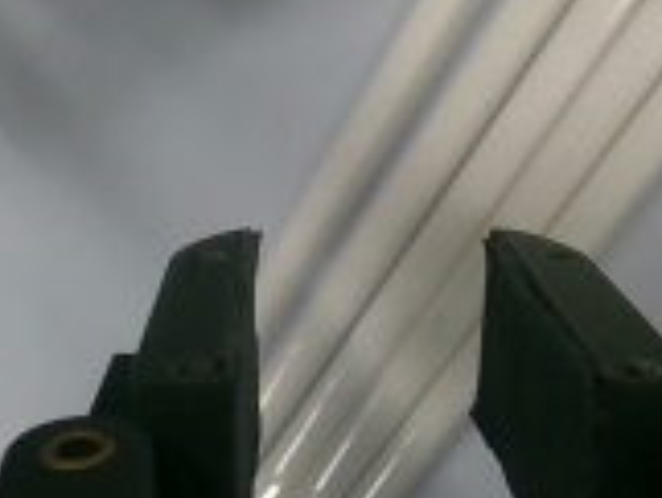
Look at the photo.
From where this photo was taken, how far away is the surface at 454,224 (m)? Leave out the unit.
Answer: 0.119
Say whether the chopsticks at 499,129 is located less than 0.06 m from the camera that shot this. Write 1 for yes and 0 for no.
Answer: 0
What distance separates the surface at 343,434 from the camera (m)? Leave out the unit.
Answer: 0.128
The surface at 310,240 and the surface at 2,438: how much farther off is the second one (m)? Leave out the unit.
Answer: 0.028
